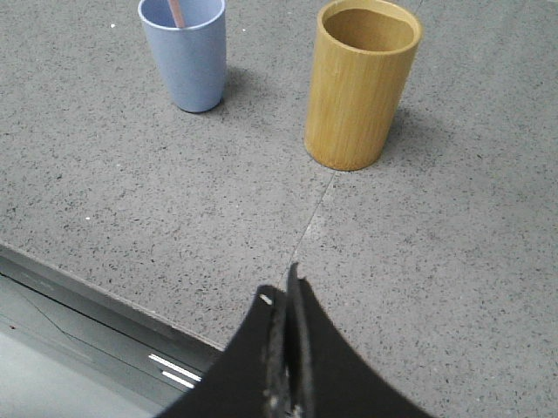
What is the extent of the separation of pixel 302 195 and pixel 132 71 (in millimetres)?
263

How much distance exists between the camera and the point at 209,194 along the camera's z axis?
397 millimetres

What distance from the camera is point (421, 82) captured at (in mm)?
504

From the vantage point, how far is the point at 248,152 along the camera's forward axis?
43.0 centimetres

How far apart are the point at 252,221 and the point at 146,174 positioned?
0.12m

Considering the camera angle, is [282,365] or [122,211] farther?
[122,211]

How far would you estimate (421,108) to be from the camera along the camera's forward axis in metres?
0.48

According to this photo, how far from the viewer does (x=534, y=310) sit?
33.4cm

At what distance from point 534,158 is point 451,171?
3.54 inches

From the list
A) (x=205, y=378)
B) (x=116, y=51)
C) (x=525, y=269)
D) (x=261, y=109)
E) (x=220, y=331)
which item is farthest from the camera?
(x=116, y=51)

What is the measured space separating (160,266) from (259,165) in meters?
0.14

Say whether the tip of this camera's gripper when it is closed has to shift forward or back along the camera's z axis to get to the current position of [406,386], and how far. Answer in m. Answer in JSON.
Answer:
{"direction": "forward", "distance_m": 0.182}

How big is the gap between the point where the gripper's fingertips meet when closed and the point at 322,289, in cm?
23.0

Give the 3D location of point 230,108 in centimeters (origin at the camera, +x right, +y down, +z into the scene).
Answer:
(-5.0, -9.9, 46.9)

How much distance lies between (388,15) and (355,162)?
12.9cm

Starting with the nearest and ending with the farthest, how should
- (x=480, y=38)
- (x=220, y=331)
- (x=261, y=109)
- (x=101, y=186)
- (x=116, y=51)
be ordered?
(x=220, y=331), (x=101, y=186), (x=261, y=109), (x=116, y=51), (x=480, y=38)

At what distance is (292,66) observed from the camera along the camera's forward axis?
0.52 meters

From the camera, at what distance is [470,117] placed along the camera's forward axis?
46.8 cm

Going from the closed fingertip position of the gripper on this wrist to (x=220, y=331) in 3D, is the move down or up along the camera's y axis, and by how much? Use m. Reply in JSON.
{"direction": "down", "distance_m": 0.066}

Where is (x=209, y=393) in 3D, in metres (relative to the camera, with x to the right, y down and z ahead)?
(-0.010, 0.030, 0.068)

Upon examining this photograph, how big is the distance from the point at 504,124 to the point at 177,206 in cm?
35.2

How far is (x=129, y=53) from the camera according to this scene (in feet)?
1.73

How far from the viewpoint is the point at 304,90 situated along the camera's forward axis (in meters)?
0.49

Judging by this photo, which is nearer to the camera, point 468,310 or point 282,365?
point 282,365

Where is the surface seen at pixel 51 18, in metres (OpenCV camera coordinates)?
(-0.295, -0.237, 0.568)

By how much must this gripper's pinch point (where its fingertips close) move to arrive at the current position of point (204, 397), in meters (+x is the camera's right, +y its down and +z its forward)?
(-0.014, -0.002, -0.050)

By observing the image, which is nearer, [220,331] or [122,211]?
[220,331]
